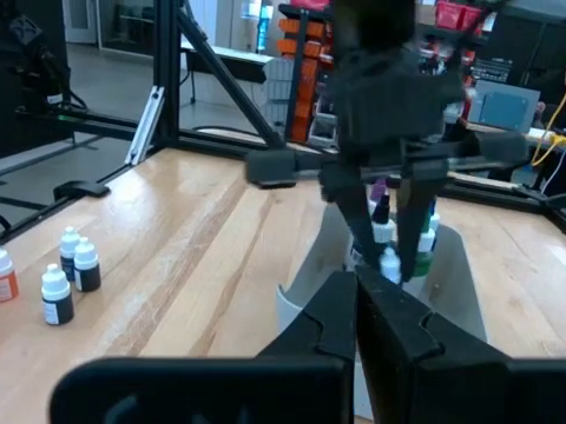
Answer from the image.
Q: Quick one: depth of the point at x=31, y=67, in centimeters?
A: The depth is 68.8 centimeters.
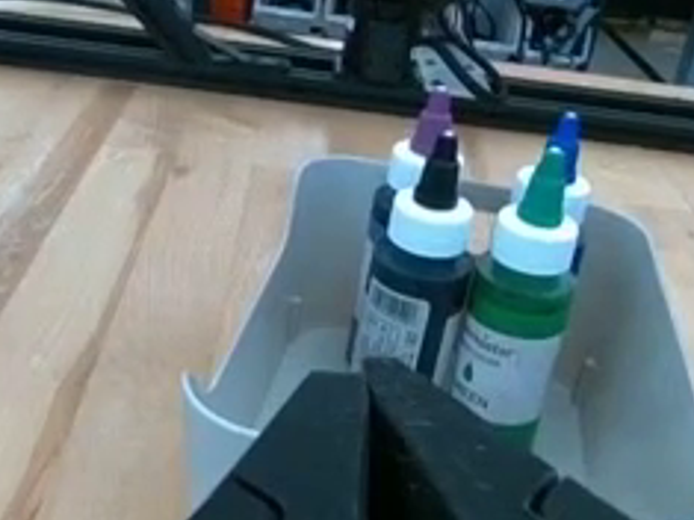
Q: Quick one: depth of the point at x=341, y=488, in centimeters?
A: The depth is 7.4 centimeters.
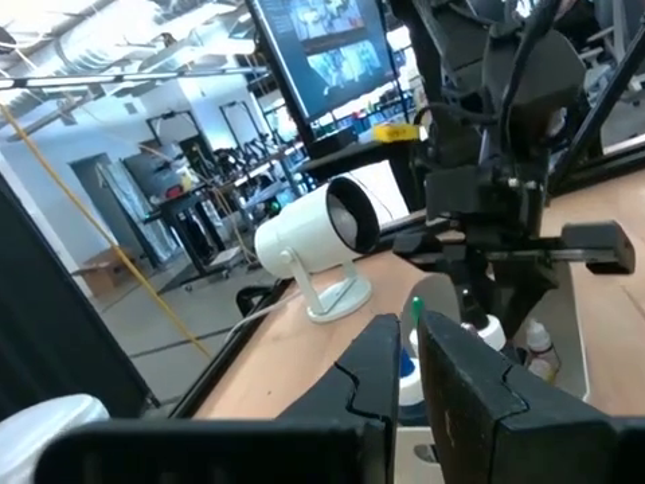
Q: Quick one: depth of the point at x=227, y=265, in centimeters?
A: The depth is 449.1 centimeters.
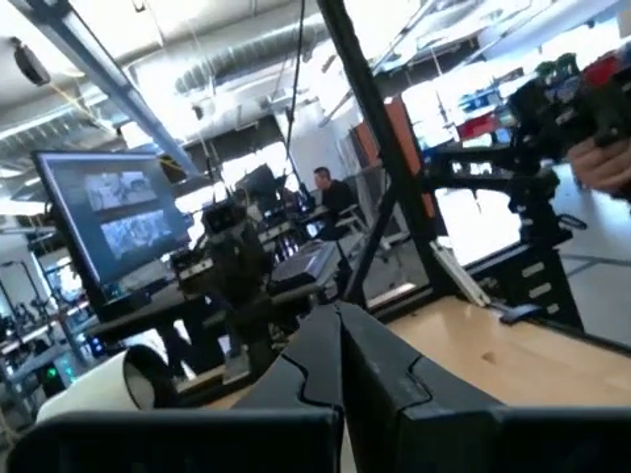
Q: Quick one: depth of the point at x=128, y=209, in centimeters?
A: The depth is 147.0 centimeters.
